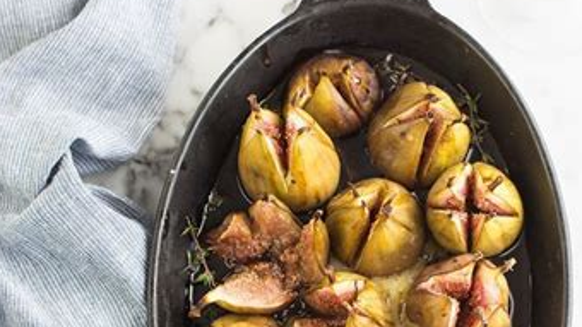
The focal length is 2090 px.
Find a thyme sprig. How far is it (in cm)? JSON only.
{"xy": [199, 254], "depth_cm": 98.1}
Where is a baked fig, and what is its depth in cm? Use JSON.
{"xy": [286, 158], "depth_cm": 96.7}
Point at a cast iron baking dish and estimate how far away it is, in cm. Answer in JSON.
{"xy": [190, 177], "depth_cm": 97.7}
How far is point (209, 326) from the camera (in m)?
0.977
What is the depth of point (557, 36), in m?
1.053
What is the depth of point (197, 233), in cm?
98.7
